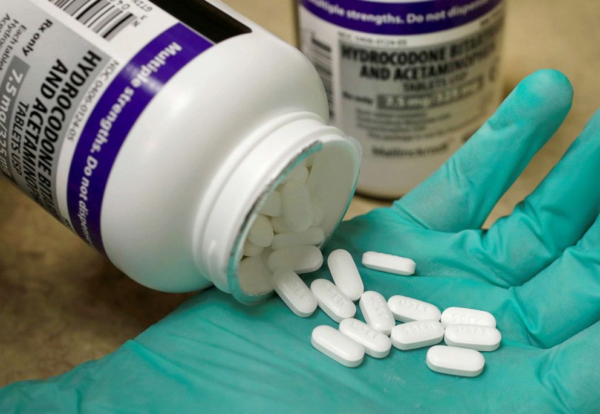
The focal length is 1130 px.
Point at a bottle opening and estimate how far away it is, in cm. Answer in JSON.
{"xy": [294, 216], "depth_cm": 29.0}
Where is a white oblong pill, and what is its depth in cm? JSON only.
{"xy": [455, 361], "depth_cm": 28.2}
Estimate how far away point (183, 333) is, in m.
0.294
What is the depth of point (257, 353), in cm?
28.6
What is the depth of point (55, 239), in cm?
36.5
